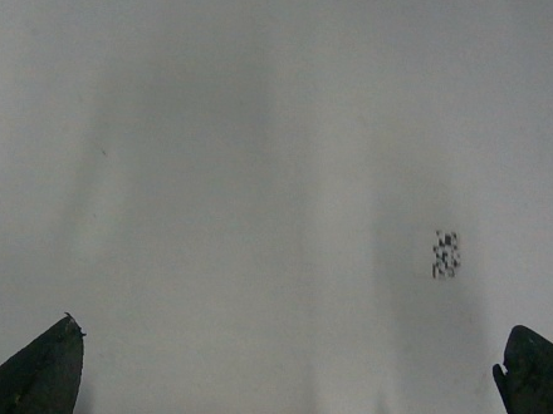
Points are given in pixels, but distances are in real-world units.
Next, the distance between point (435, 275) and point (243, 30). Estimated: 12.5 centimeters.
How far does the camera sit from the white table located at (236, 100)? About 19.5 centimeters.
